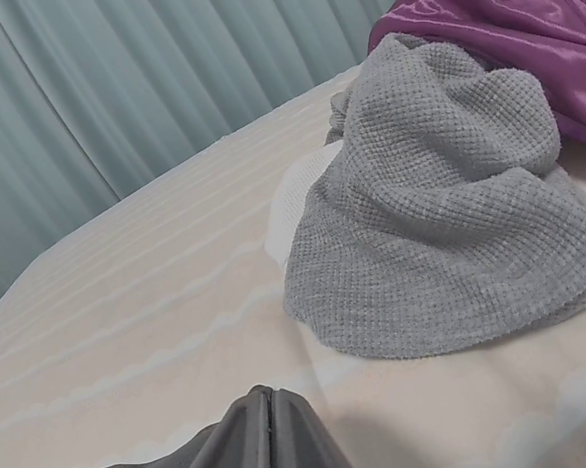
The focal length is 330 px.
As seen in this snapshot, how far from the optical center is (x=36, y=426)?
0.650 feet

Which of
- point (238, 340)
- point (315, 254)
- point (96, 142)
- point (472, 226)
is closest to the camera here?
point (472, 226)

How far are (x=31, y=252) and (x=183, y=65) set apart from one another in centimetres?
120.7

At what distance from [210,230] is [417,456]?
0.31m

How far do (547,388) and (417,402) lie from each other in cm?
4.9

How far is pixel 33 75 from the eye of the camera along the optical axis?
1026mm

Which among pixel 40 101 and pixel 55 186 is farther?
pixel 55 186

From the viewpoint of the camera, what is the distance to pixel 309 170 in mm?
253

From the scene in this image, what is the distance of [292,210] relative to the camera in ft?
0.77

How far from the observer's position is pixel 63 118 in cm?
113.3

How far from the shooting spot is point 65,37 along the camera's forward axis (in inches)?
39.13

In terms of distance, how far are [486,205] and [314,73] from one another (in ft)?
4.32

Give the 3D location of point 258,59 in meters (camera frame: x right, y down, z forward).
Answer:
(-0.125, -0.691, 1.194)

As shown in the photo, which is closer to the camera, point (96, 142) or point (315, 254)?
point (315, 254)

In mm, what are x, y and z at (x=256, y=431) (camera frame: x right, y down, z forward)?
(-8, 47, 71)

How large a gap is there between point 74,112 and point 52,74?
18.9 centimetres

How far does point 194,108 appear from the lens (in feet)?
4.04

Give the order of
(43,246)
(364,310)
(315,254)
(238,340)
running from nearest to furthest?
1. (364,310)
2. (315,254)
3. (238,340)
4. (43,246)

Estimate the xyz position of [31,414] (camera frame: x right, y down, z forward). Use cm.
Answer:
(-22.9, 16.4, 21.5)

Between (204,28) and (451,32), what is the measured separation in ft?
4.11

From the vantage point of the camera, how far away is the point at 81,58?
104.6cm

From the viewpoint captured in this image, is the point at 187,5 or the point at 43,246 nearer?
the point at 187,5

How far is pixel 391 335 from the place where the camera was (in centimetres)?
13.2
